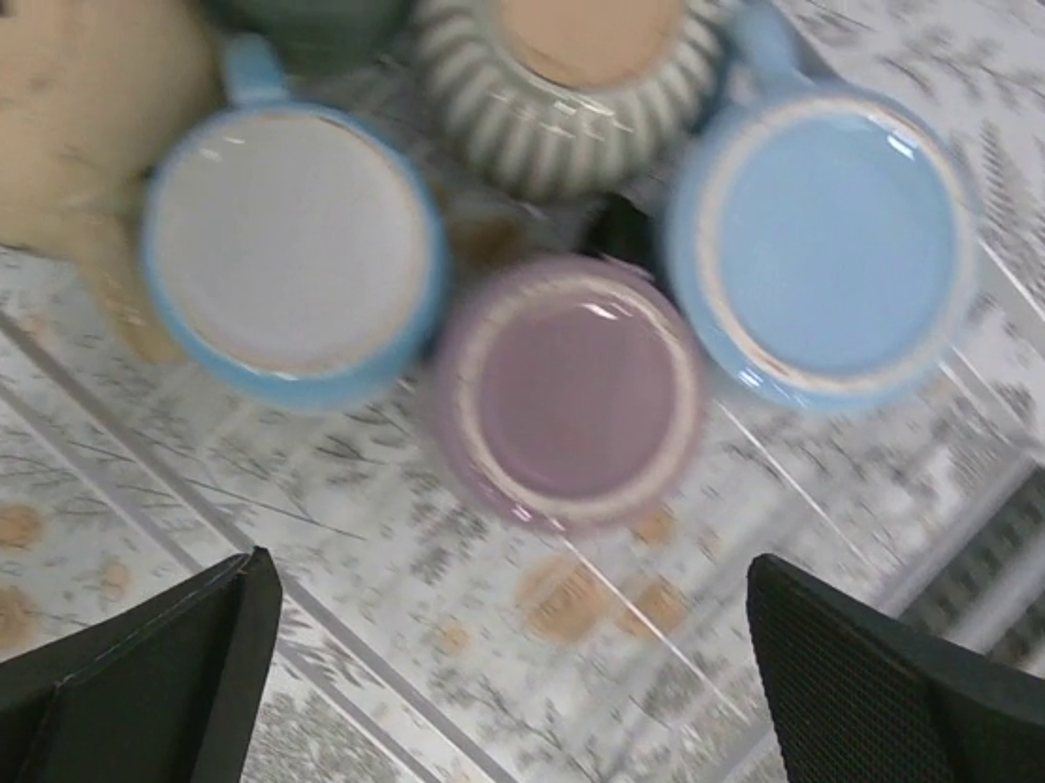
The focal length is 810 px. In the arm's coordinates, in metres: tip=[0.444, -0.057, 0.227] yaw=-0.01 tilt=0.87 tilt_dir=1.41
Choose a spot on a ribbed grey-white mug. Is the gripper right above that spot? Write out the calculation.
Ribbed grey-white mug: at (573, 85)
Where the gripper would land: (427, 496)
Offset right in the picture ≈ 0.034 m
Offset up in the picture ≈ 0.130 m
Picture right, in the arm's axes = (cos(yaw), sin(yaw)) = (cos(-0.01), sin(-0.01)) = (1.000, -0.010)
Picture up, in the arm's axes = (-sin(yaw), cos(yaw)) = (0.010, 1.000)
Move = offset right × picture right + offset up × picture up = 0.034 × (1.000, -0.010) + 0.130 × (0.010, 1.000) = (0.035, 0.130) m
Goal = tip + move = (0.444, -0.057) + (0.035, 0.130) = (0.479, 0.073) m
Distance to move = √(0.035² + 0.130²) = 0.135 m
Lined up (within 0.02 m)? 0.135 ≥ 0.02, so no
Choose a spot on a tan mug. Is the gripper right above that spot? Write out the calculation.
Tan mug: at (21, 113)
Where the gripper would land: (427, 496)
Offset right in the picture ≈ -0.115 m
Offset up in the picture ≈ 0.107 m
Picture right, in the arm's axes = (cos(yaw), sin(yaw)) = (cos(-0.01), sin(-0.01)) = (1.000, -0.010)
Picture up, in the arm's axes = (-sin(yaw), cos(yaw)) = (0.010, 1.000)
Move = offset right × picture right + offset up × picture up = -0.115 × (1.000, -0.010) + 0.107 × (0.010, 1.000) = (-0.114, 0.108) m
Goal = tip + move = (0.444, -0.057) + (-0.114, 0.108) = (0.330, 0.051) m
Distance to move = √((-0.114)² + 0.108²) = 0.157 m
Lined up (within 0.02 m)? 0.157 ≥ 0.02, so no
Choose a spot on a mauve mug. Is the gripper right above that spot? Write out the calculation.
Mauve mug: at (569, 386)
Where the gripper would land: (427, 496)
Offset right in the picture ≈ 0.031 m
Offset up in the picture ≈ 0.039 m
Picture right, in the arm's axes = (cos(yaw), sin(yaw)) = (cos(-0.01), sin(-0.01)) = (1.000, -0.010)
Picture up, in the arm's axes = (-sin(yaw), cos(yaw)) = (0.010, 1.000)
Move = offset right × picture right + offset up × picture up = 0.031 × (1.000, -0.010) + 0.039 × (0.010, 1.000) = (0.031, 0.039) m
Goal = tip + move = (0.444, -0.057) + (0.031, 0.039) = (0.475, -0.018) m
Distance to move = √(0.031² + 0.039²) = 0.050 m
Lined up (within 0.02 m)? 0.050 ≥ 0.02, so no
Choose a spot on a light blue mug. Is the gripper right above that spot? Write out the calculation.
Light blue mug: at (823, 247)
Where the gripper would land: (427, 496)
Offset right in the picture ≈ 0.110 m
Offset up in the picture ≈ 0.083 m
Picture right, in the arm's axes = (cos(yaw), sin(yaw)) = (cos(-0.01), sin(-0.01)) = (1.000, -0.010)
Picture up, in the arm's axes = (-sin(yaw), cos(yaw)) = (0.010, 1.000)
Move = offset right × picture right + offset up × picture up = 0.110 × (1.000, -0.010) + 0.083 × (0.010, 1.000) = (0.111, 0.082) m
Goal = tip + move = (0.444, -0.057) + (0.111, 0.082) = (0.555, 0.025) m
Distance to move = √(0.111² + 0.082²) = 0.138 m
Lined up (within 0.02 m)? 0.138 ≥ 0.02, so no
